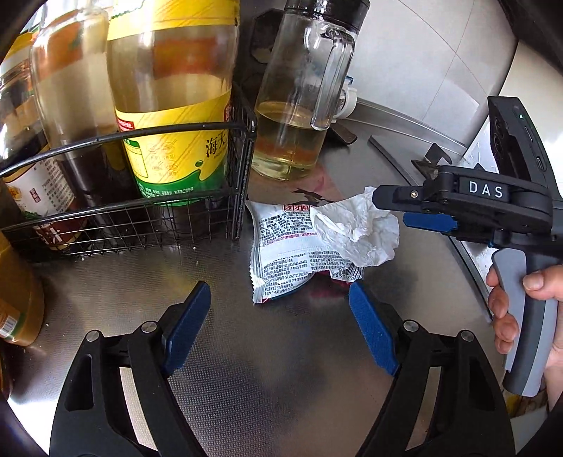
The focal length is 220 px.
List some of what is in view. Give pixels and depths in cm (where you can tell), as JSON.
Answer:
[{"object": "steel counter", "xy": [282, 387], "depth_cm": 10.5}, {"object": "glass oil jug", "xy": [299, 116]}, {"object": "wire rack", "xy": [141, 214]}, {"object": "printed snack wrapper", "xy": [282, 253], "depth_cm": 14.1}, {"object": "crumpled white tissue", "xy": [355, 229], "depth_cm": 14.4}]

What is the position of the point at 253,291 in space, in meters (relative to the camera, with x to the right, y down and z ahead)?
(-0.019, 0.044, 0.139)

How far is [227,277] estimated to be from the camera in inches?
5.70

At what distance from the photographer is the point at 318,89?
141 mm

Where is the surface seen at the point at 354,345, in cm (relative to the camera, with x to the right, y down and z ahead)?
(5.2, 8.5, 13.2)

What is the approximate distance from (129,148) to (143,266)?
8.4cm

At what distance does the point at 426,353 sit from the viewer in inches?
2.08

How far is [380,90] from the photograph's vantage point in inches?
15.70

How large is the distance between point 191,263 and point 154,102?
0.109m

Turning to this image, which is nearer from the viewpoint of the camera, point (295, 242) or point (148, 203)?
point (148, 203)

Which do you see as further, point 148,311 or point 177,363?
point 148,311

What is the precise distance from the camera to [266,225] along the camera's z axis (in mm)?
155

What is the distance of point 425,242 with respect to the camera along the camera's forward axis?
0.225 metres

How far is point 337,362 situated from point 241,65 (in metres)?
0.334

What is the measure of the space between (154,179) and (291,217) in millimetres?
95

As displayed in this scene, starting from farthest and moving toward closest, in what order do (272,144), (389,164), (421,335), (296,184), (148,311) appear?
1. (389,164)
2. (296,184)
3. (272,144)
4. (148,311)
5. (421,335)

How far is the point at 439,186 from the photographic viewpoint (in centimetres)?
9.4

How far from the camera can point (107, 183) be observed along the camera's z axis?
100 millimetres
